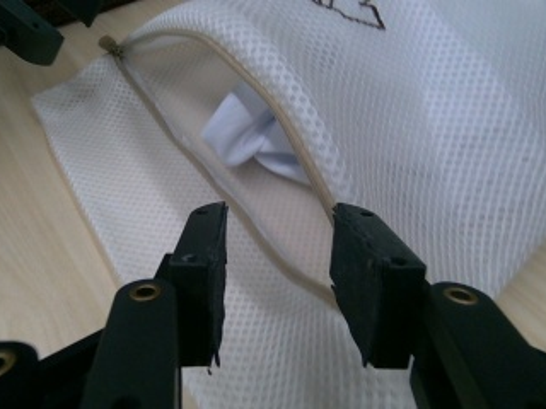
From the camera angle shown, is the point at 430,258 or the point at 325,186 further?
the point at 430,258

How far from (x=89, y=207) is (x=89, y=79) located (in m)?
0.12

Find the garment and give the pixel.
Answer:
(249, 128)

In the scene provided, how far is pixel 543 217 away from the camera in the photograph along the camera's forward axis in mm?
192

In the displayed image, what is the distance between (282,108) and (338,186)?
1.51 inches

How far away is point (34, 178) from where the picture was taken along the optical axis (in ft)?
0.71

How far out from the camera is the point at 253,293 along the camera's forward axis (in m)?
0.18

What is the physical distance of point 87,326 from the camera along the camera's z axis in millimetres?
168

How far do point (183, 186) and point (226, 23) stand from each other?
94mm

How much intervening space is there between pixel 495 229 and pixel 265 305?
0.388ft

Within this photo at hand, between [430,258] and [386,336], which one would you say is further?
[430,258]

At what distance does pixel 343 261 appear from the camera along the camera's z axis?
9.4cm

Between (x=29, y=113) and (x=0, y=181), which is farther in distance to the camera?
(x=29, y=113)

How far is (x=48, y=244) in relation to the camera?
19.1cm

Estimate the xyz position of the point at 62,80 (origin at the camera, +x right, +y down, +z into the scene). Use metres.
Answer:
(-0.162, -0.095, 0.272)

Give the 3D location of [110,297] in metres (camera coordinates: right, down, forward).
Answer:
(-0.080, 0.046, 0.177)

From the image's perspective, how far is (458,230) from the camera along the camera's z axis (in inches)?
7.40

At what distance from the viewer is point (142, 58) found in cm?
28.7
